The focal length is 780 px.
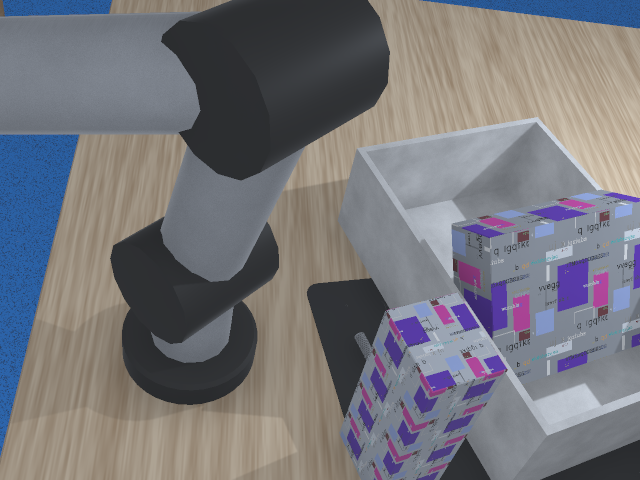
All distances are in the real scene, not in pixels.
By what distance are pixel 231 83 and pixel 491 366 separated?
11.98 inches

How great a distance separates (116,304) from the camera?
2.727 feet

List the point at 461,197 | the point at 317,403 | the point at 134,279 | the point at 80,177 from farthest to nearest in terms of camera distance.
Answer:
1. the point at 461,197
2. the point at 80,177
3. the point at 317,403
4. the point at 134,279

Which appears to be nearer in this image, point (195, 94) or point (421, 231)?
point (195, 94)

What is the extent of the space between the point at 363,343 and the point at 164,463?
24.1 centimetres

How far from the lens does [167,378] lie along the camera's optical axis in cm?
74.1

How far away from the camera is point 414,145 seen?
0.910 m

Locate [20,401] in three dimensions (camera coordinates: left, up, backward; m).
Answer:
(0.285, -0.153, -0.738)

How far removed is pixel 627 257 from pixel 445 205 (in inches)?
10.27

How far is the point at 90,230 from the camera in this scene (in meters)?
0.894

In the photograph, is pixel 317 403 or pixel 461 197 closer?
pixel 317 403

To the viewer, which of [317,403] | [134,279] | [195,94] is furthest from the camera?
[317,403]

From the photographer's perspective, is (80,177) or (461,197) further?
(461,197)

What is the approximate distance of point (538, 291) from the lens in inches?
30.72

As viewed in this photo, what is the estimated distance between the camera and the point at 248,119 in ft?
1.501

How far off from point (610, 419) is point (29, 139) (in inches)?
62.88

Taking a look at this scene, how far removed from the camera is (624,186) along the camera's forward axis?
1.116 meters

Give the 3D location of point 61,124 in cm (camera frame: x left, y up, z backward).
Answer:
(17.1, 7.6, -51.3)

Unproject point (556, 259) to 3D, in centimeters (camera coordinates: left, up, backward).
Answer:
(-23.8, -2.0, -78.1)

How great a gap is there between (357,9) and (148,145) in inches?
22.48

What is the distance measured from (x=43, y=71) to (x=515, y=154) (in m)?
0.675

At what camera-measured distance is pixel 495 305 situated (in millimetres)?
760

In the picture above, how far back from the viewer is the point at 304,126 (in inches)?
18.58
